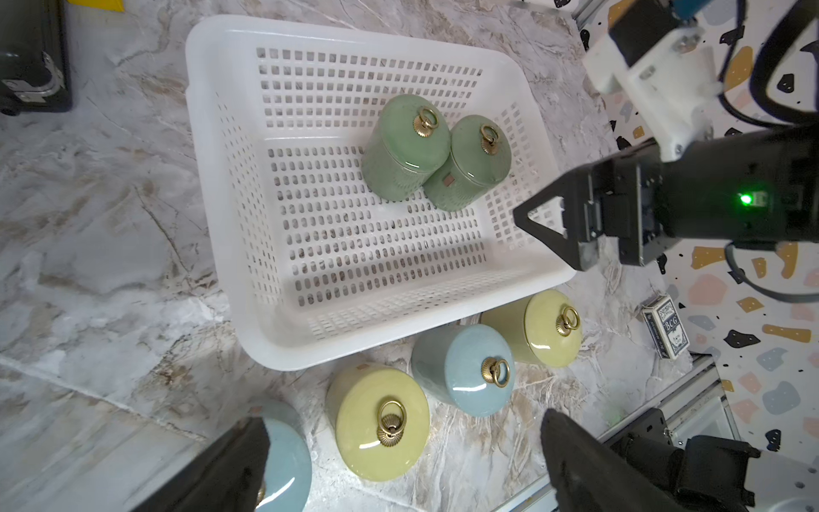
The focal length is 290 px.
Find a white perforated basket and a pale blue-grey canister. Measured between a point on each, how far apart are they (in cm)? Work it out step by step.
White perforated basket: at (345, 271), depth ≈ 32.3 cm
Pale blue-grey canister: at (462, 356), depth ≈ 26.4 cm
Gap across the image ≈ 13.9 cm
Depth gap = 32.3 − 26.4 = 5.9 cm
Straight-line distance = √(gap across the image² + depth gap²) = √(13.9² + 5.9²) = 15.1 cm
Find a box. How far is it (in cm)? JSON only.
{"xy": [661, 315], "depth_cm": 49.6}
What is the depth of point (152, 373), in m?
0.249
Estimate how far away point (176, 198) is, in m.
0.281
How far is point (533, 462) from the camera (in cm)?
37.0
